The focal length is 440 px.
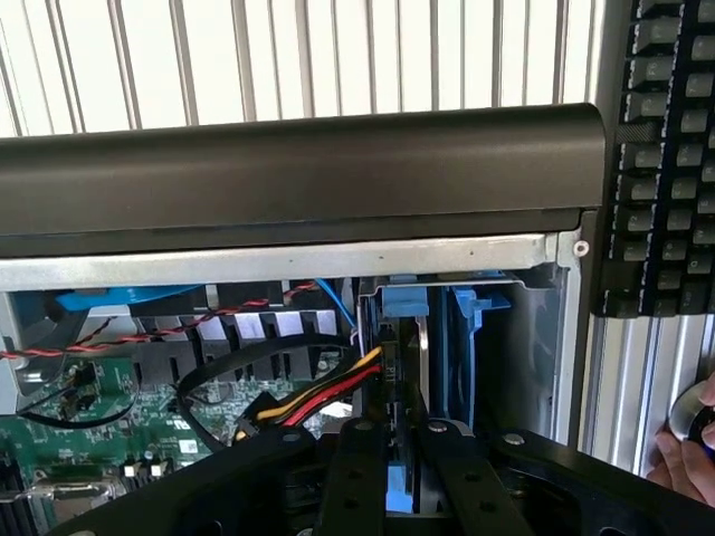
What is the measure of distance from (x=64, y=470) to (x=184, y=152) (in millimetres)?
345

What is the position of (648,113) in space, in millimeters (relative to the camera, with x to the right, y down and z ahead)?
(169, -93, 252)

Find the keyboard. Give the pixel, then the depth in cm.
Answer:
[665, 156], 26.1 cm

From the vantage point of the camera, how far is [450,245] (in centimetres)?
13.6

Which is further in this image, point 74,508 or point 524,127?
point 74,508

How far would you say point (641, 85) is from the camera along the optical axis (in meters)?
0.255

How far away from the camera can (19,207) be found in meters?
0.138

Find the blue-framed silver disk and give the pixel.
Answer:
[404,491]

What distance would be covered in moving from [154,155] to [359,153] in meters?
0.063

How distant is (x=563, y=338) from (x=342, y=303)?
99 mm

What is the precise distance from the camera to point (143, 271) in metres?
0.143

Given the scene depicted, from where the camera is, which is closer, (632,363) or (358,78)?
(358,78)

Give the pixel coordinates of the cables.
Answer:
(325, 395)

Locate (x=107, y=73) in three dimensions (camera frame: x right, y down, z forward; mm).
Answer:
(-168, -134, 292)

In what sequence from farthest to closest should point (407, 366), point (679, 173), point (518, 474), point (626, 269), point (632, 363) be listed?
1. point (632, 363)
2. point (626, 269)
3. point (679, 173)
4. point (407, 366)
5. point (518, 474)

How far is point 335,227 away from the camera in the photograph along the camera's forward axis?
0.446 feet

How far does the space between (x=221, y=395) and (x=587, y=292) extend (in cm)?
27.0

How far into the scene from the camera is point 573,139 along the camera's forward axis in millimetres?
128

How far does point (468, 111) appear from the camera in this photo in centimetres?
13.3

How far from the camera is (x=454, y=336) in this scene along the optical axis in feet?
0.677
